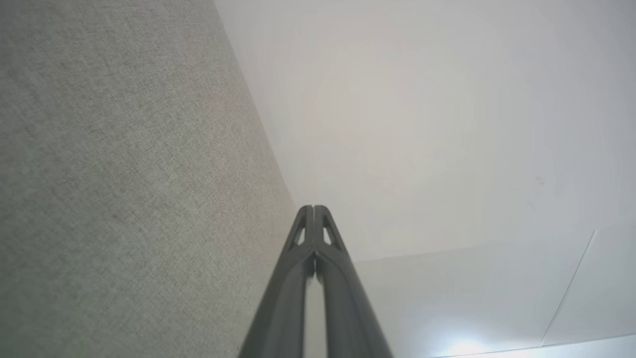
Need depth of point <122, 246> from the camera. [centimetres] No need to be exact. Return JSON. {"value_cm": 14}
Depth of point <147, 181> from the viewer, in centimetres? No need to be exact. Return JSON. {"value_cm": 16}
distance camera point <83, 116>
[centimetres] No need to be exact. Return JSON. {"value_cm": 13}
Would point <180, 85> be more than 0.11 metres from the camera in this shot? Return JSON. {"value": true}
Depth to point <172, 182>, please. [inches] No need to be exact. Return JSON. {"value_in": 7}
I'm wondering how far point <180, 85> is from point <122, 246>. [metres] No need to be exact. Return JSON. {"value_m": 0.14}
